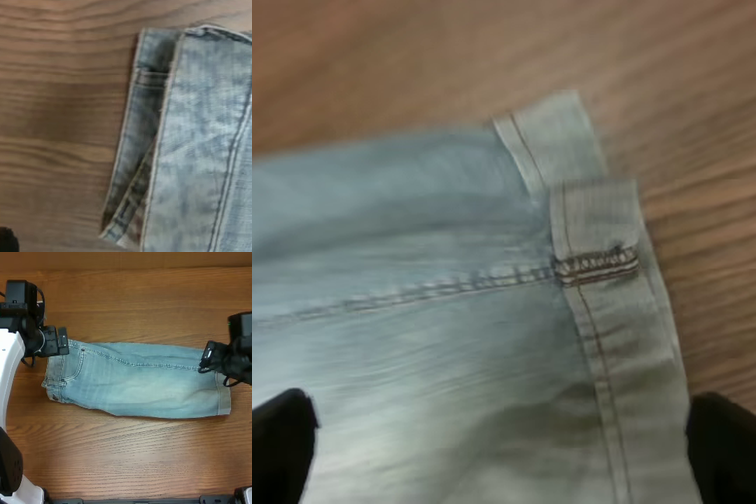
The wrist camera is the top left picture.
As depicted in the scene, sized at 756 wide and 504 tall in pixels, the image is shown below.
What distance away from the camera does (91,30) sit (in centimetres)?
23.2

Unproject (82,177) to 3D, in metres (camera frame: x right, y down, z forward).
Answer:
(-0.030, 0.037, 0.247)

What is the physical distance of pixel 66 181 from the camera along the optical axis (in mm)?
249

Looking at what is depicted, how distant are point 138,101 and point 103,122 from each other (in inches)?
1.14

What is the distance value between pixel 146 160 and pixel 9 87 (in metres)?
0.106

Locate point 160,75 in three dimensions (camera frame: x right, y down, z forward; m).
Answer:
(0.025, -0.035, 0.230)

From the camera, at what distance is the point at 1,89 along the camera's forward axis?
0.244m

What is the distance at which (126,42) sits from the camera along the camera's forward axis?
0.755 ft

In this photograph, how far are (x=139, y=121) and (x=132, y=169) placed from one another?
0.114 feet

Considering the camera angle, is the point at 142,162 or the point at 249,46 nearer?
the point at 249,46

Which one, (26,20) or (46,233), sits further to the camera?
(46,233)

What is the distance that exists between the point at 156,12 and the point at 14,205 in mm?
170

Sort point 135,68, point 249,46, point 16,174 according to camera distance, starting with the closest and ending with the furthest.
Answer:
point 249,46 → point 135,68 → point 16,174

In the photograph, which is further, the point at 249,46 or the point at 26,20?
the point at 26,20

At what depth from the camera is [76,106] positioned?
0.240 meters

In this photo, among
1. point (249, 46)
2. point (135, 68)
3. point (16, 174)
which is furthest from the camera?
point (16, 174)

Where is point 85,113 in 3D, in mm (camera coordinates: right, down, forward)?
(-27, -9, 240)

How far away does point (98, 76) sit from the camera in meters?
0.236

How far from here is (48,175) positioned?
0.250 m

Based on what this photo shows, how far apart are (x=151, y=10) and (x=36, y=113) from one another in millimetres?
106

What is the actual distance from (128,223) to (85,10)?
0.153 metres

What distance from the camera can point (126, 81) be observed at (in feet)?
0.768

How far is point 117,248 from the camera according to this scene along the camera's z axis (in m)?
0.252
